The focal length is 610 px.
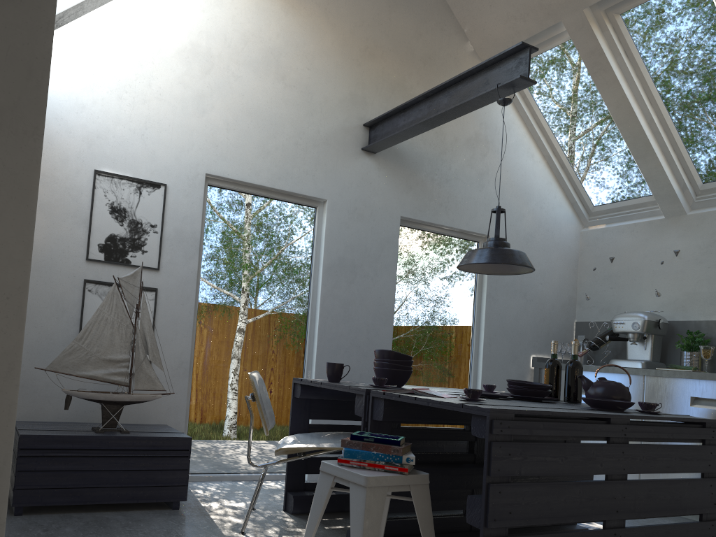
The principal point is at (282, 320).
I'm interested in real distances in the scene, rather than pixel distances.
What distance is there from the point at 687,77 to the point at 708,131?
0.46m

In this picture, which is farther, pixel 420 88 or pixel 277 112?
pixel 420 88

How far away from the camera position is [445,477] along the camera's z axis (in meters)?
3.01

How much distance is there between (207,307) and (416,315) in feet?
6.04

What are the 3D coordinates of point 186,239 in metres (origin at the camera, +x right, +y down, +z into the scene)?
(-0.65, -0.55, 4.16)

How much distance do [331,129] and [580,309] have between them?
3058 millimetres

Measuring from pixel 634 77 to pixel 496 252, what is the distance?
251 cm

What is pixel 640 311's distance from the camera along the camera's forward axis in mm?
5331

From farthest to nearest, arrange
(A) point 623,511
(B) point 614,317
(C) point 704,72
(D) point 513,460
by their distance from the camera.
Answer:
(B) point 614,317 > (C) point 704,72 > (A) point 623,511 > (D) point 513,460

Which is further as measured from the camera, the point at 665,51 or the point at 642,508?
the point at 665,51

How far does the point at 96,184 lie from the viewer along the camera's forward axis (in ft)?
12.8

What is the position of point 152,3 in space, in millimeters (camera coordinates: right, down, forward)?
(-842, -2112, 4077)

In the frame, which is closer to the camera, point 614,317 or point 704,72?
point 704,72

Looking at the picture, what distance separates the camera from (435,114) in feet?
13.3

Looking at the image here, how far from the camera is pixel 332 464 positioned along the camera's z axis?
2.49m

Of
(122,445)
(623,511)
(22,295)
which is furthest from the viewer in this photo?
(122,445)

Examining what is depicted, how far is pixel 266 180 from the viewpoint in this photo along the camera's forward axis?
4.44 meters

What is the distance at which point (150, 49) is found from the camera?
4.07 m

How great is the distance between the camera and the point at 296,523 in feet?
11.1

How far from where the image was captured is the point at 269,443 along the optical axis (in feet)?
14.8

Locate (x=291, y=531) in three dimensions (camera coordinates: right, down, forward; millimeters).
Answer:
(35, 1110, 3218)

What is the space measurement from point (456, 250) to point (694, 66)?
6.95 feet

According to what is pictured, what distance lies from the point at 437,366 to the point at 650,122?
2556 millimetres
